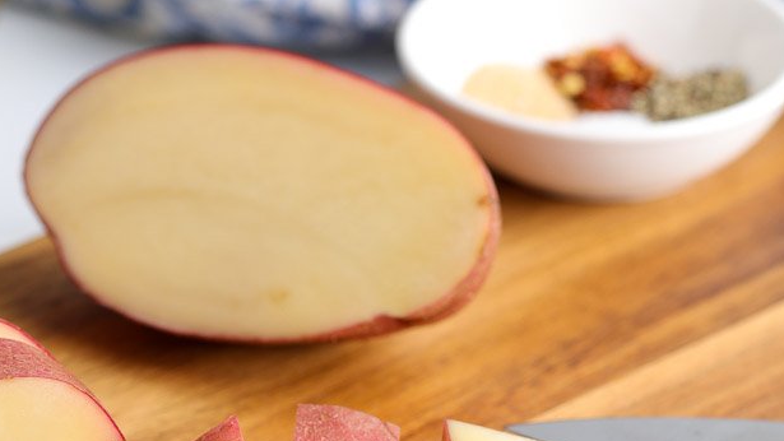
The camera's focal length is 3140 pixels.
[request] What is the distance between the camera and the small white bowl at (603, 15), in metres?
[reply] Roughly 0.647 m from the viewpoint.
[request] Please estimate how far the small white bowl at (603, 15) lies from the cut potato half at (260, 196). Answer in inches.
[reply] Close to 4.8 in.
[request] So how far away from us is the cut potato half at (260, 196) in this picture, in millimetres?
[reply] Approximately 556 mm.
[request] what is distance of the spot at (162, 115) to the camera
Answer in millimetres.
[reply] 564 mm or so.
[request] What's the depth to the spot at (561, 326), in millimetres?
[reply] I'd estimate 573 mm.
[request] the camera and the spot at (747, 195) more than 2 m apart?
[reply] no
